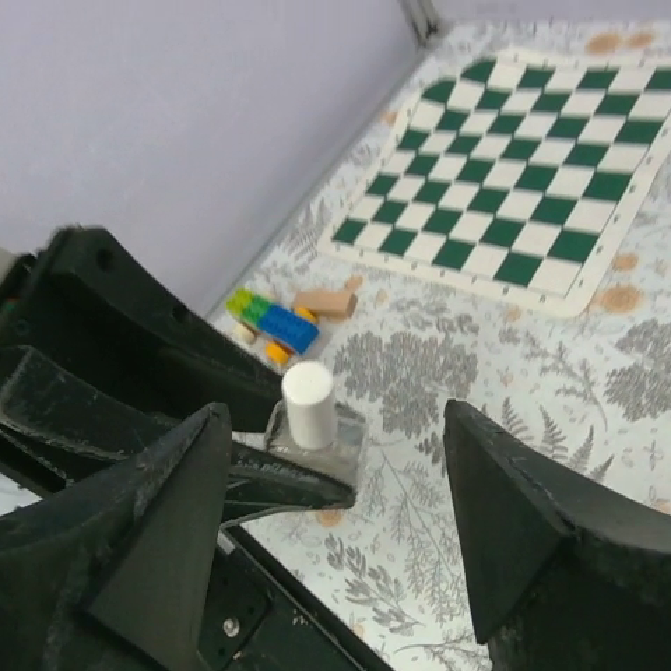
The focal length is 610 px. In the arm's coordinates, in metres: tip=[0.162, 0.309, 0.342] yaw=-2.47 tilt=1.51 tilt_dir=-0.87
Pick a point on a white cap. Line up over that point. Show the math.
White cap: pixel (309, 390)
Where the gripper would land: (581, 641)
Gap right in the image ≈ -0.018 m
Gap up in the image ≈ 0.022 m
Image right, in the arm's axes = (cos(yaw), sin(yaw)) = (cos(-2.47), sin(-2.47)) = (-0.783, -0.622)
Image up, in the arm's axes = (-sin(yaw), cos(yaw)) = (0.622, -0.783)
Move = gap right * image right + gap up * image up = -0.018 * (-0.783, -0.622) + 0.022 * (0.622, -0.783) = (0.028, -0.006) m
Goal = tip + move = (0.162, 0.309) + (0.028, -0.006) = (0.190, 0.303) m
Distance to move = sqrt(0.028^2 + (-0.006)^2) = 0.029 m
Lined up before moving (within 0.02 m)? 0.029 >= 0.02, so no
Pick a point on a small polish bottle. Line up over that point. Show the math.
Small polish bottle: pixel (313, 434)
Where the gripper would land: (581, 641)
Gap right in the image ≈ -0.027 m
Gap up in the image ≈ 0.018 m
Image right, in the arm's axes = (cos(yaw), sin(yaw)) = (cos(-2.47), sin(-2.47)) = (-0.783, -0.622)
Image up, in the arm's axes = (-sin(yaw), cos(yaw)) = (0.622, -0.783)
Move = gap right * image right + gap up * image up = -0.027 * (-0.783, -0.622) + 0.018 * (0.622, -0.783) = (0.032, 0.003) m
Goal = tip + move = (0.162, 0.309) + (0.032, 0.003) = (0.194, 0.312) m
Distance to move = sqrt(0.032^2 + 0.003^2) = 0.032 m
Lined up before moving (within 0.02 m)? 0.032 >= 0.02, so no
